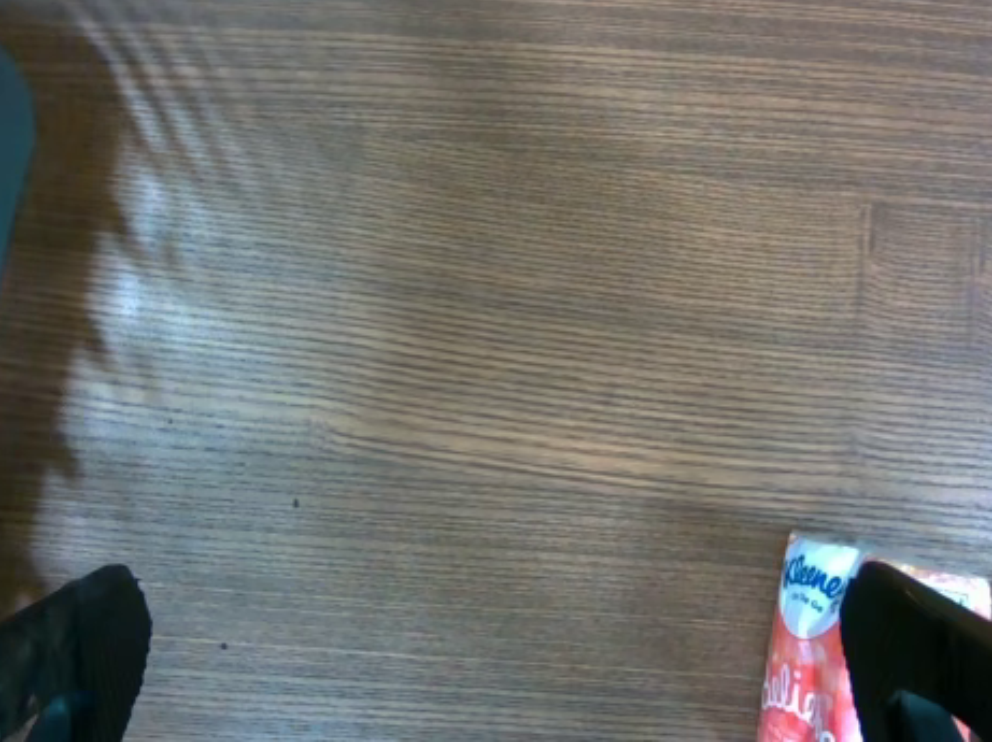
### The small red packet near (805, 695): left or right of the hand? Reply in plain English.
The side of the gripper that the small red packet near (805, 695) is on is the right.

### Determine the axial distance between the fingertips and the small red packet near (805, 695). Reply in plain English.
The small red packet near (805, 695) lies ahead of the gripper tips, along the gripper axis, by 0.049 m.

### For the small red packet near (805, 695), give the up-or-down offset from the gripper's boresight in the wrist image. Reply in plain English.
In the gripper frame, the vertical correction needed to align with the small red packet near (805, 695) is 0.081 m down.

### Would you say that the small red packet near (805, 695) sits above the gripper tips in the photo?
No.

